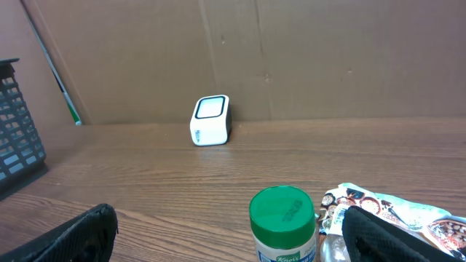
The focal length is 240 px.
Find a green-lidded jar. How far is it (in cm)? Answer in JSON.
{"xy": [283, 223], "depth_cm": 21.9}
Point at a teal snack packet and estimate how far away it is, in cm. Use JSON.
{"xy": [394, 211], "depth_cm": 24.6}
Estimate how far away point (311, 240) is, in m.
0.226
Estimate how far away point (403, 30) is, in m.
0.452
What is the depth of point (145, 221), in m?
0.375
